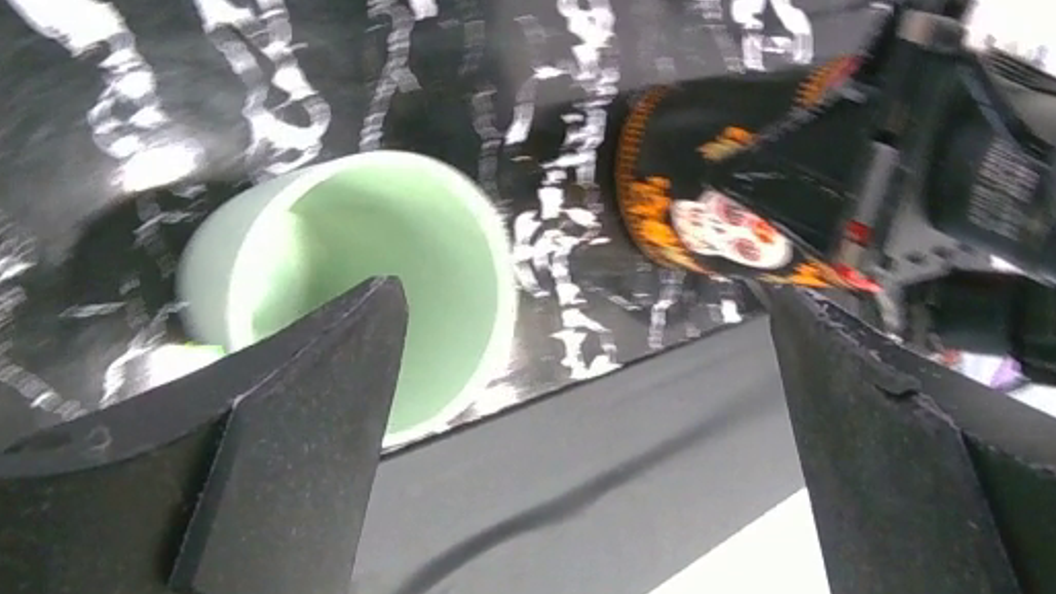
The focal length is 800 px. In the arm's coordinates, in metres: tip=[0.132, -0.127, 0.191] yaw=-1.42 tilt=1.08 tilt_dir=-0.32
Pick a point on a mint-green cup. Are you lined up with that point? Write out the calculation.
Mint-green cup: pixel (292, 243)
Going straight down, the gripper lands at: (265, 252)
Error right in the picture ~ 0.009 m
Error up in the picture ~ 0.003 m
Picture right, in the arm's axes = (cos(yaw), sin(yaw)) = (cos(-1.42), sin(-1.42)) = (0.150, -0.989)
Picture up, in the arm's axes = (-sin(yaw), cos(yaw)) = (0.989, 0.150)
Move = error right * picture right + error up * picture up = 0.009 * (0.150, -0.989) + 0.003 * (0.989, 0.150) = (0.004, -0.008) m
Goal = tip + move = (0.132, -0.127) + (0.004, -0.008) = (0.136, -0.135) m
Length of the move = sqrt(0.004**2 + (-0.008)**2) = 0.009 m
Lined up (within 0.02 m)? 0.009 < 0.02, so yes
